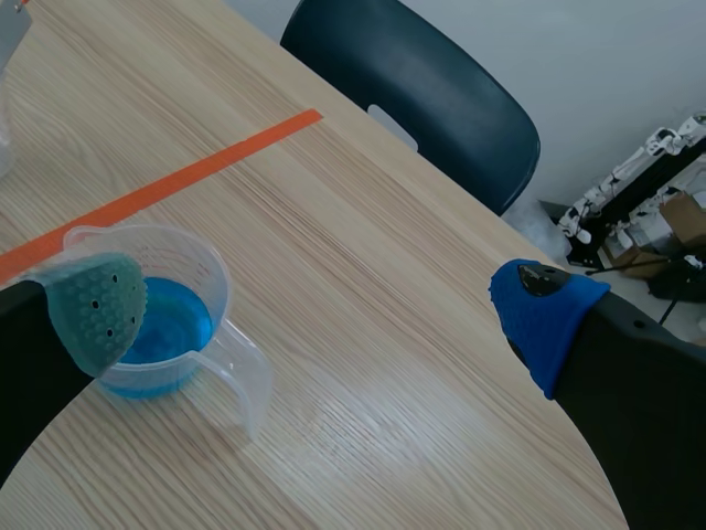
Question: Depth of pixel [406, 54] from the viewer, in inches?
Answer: Approximately 23.8 in.

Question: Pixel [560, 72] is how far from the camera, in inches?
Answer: About 48.4 in.

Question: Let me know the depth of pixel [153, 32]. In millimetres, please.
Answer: 503 mm or so.

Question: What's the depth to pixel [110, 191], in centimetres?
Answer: The depth is 36.4 cm.

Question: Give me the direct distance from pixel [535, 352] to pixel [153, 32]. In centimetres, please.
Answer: They're about 57.4 cm apart.

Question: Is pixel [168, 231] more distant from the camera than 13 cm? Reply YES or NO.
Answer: YES

